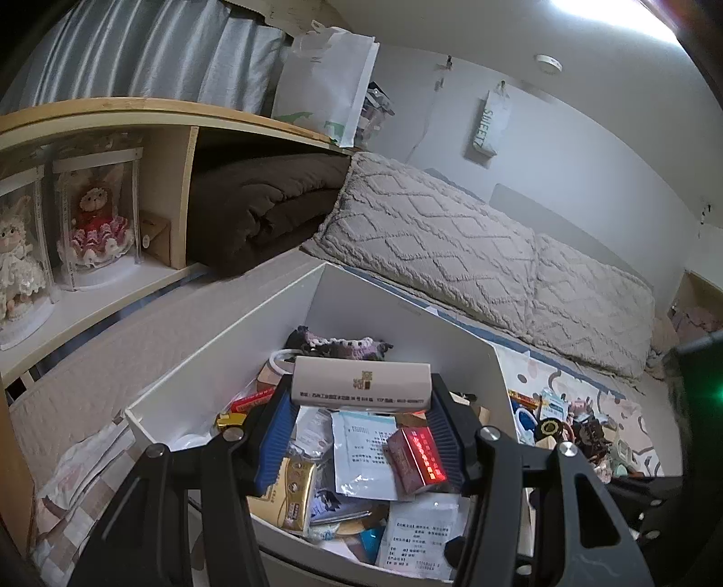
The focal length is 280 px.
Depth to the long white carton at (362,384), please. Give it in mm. 102
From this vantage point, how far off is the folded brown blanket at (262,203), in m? 0.439
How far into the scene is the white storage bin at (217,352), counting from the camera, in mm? 182
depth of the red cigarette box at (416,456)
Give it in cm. 18.8
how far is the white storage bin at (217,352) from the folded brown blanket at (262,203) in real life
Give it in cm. 34.1
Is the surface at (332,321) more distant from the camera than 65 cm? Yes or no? No
